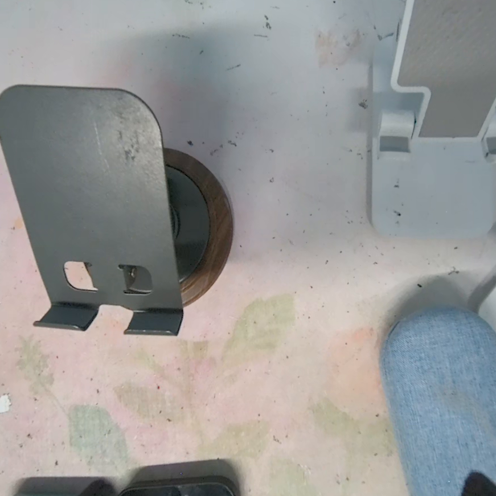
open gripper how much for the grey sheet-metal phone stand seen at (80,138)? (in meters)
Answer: approx. 0.06m
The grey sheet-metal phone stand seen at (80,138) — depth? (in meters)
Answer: approx. 0.15m
